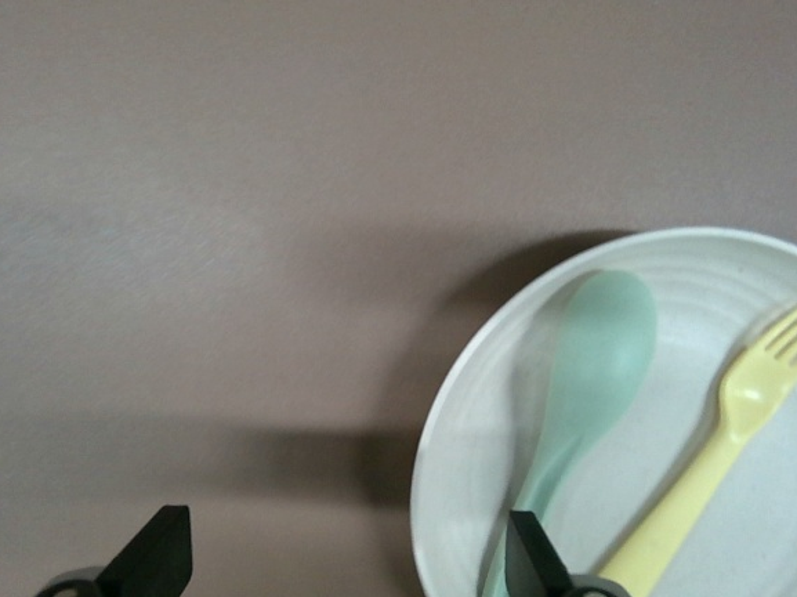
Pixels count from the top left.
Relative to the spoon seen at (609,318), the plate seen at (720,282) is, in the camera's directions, 2 inches to the right, 1 inch up and 1 inch forward.
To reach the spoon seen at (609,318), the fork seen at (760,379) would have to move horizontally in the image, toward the left.
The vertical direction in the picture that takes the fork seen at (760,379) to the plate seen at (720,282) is up.
